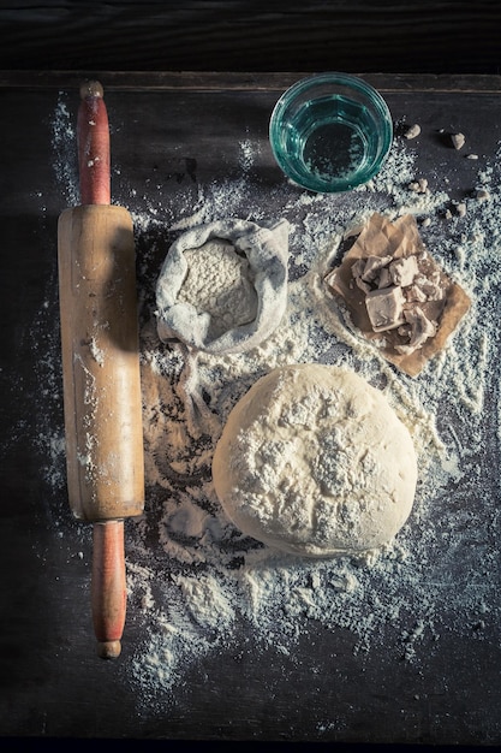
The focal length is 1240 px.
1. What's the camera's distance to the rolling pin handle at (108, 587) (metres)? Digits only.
0.909
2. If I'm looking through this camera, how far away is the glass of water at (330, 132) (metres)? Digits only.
0.967
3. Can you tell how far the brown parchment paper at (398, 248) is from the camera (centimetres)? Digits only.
96.5
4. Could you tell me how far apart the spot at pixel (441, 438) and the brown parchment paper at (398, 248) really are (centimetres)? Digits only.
15.2
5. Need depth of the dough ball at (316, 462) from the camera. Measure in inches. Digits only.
35.7
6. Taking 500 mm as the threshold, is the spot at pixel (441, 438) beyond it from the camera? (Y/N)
Y
